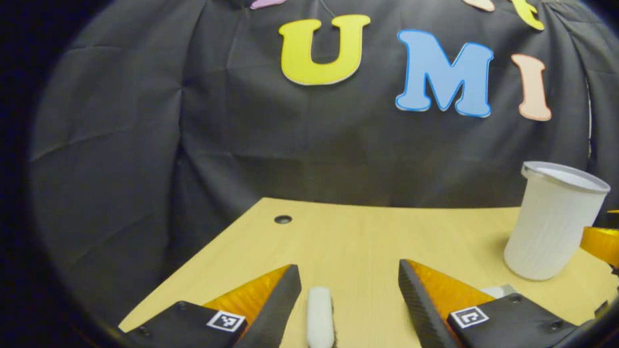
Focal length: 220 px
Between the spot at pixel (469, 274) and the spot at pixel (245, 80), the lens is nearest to the spot at pixel (469, 274).
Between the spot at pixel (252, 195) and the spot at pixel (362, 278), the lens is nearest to the spot at pixel (362, 278).
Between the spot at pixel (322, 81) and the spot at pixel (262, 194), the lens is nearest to the spot at pixel (322, 81).
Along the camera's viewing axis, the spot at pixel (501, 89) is 51.2 cm out.
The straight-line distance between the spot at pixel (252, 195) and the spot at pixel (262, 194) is 4.6 cm.
